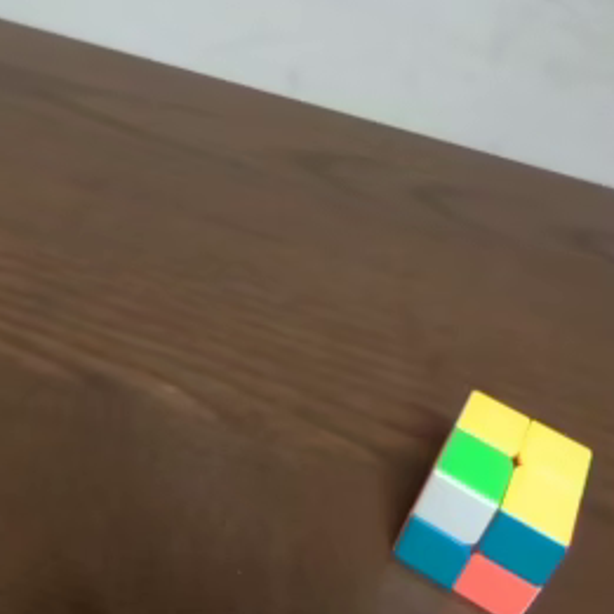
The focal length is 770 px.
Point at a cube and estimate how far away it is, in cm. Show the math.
Location: (485, 535)
Opposite edges: (457, 591), (542, 426)
Span in pixels = √((542 − 457)² + (591 − 426)²) = 186 px
Real span ≈ 6.7 cm
Depth = focal length × real span / span in pixels = 770 × 6.7 / 186 = 27.7 cm
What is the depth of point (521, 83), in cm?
59.0
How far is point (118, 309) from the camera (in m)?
0.37
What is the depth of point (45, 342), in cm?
33.7
